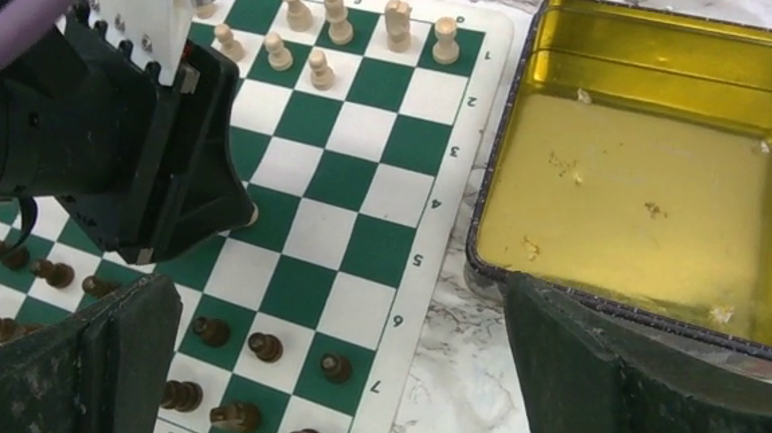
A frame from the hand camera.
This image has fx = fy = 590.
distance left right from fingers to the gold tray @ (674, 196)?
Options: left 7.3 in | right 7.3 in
right 7.3 in
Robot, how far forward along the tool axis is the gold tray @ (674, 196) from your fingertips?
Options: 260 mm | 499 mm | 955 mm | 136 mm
136 mm
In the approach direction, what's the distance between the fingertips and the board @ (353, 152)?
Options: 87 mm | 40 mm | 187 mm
187 mm
